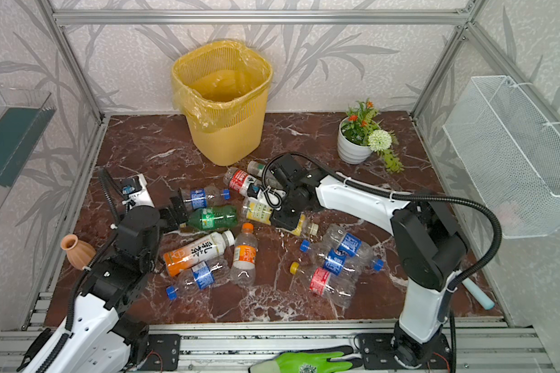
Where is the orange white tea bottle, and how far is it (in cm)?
(176, 260), 83.4 cm
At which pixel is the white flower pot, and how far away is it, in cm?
(354, 153), 102.4 cm
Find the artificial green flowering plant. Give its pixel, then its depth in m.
(361, 125), 0.991 m
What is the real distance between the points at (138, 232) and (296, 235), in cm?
48.7
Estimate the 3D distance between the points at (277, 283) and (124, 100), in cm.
82.6
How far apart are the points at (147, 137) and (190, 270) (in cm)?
52.3
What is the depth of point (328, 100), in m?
1.24
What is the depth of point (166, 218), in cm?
68.7
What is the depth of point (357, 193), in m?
0.59
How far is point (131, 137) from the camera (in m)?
1.16
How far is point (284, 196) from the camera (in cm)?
80.5
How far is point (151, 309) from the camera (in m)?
0.81
